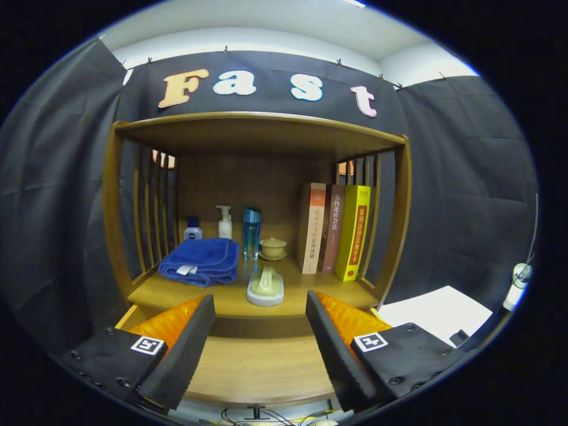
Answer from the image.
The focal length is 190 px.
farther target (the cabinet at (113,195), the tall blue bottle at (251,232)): The tall blue bottle
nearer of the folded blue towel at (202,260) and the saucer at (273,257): The folded blue towel
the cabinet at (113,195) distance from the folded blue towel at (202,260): 26.2 cm
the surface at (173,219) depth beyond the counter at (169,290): 22.0 cm
